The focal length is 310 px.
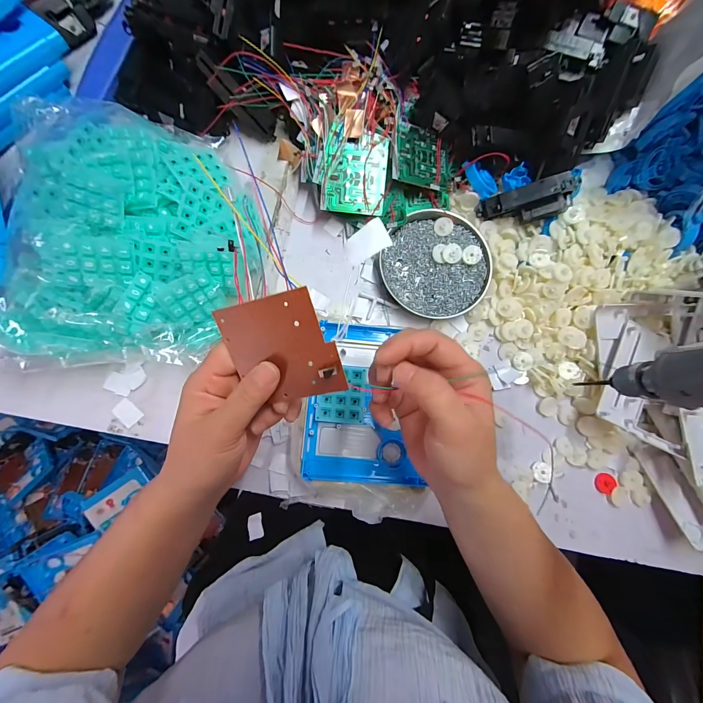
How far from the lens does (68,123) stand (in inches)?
12.63

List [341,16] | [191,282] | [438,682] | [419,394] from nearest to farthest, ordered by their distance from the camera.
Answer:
[419,394] < [438,682] < [191,282] < [341,16]

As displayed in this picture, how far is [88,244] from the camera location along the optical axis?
0.992 feet

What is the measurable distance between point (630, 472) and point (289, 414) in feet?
1.35

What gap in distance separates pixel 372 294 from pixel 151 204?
261mm

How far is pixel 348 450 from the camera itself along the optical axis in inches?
13.16

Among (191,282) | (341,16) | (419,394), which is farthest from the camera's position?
(341,16)

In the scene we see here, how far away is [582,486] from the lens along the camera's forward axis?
371mm

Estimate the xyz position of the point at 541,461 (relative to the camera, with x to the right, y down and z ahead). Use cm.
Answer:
(22.5, 13.1, 37.0)

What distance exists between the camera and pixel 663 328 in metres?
0.38

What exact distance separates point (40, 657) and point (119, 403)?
203 mm

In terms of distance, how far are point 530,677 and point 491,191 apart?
1.579 ft

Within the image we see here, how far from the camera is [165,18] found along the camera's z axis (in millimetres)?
350

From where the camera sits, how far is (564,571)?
0.25m

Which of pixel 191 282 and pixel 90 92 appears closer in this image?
pixel 191 282

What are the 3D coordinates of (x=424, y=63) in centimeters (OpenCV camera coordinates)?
(8.4, -33.3, 36.2)

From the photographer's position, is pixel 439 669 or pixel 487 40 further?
pixel 487 40

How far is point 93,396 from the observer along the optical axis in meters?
0.34

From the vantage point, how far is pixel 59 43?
1.122ft

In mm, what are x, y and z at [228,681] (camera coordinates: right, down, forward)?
(-80, 215, 204)

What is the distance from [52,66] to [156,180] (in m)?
0.18

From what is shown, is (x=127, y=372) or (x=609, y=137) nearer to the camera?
(x=127, y=372)

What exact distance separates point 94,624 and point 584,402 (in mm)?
514
